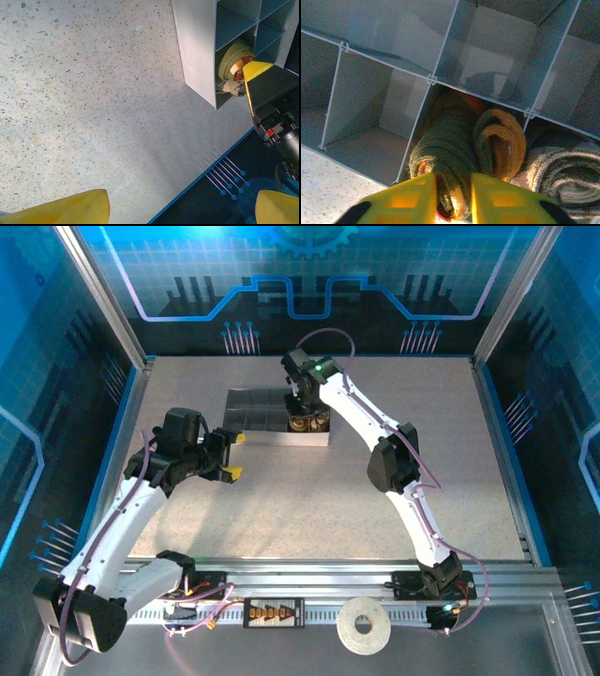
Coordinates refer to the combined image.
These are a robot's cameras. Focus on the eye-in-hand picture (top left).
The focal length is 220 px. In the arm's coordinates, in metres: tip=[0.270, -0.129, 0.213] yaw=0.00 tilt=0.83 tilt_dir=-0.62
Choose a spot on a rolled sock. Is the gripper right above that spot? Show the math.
Rolled sock: at (235, 64)
Going straight down, the gripper lands at: (24, 19)
Error right in the image ≈ 0.184 m
Error up in the image ≈ -0.089 m
Image right, in the arm's axes = (cos(yaw), sin(yaw)) = (cos(0.00), sin(0.00)) = (1.000, 0.000)
Image up, in the arm's axes = (-sin(yaw), cos(yaw)) = (0.000, 1.000)
Move = error right · image right + error up · image up = 0.184 · (1.000, 0.000) + (-0.089) · (0.000, 1.000) = (0.184, -0.089) m
Target = tip + move = (0.270, -0.129) + (0.184, -0.089) = (0.454, -0.218) m
Length of the move = √(0.184² + (-0.089)²) = 0.204 m
Lined up (within 0.02 m)? 0.204 ≥ 0.02, so no
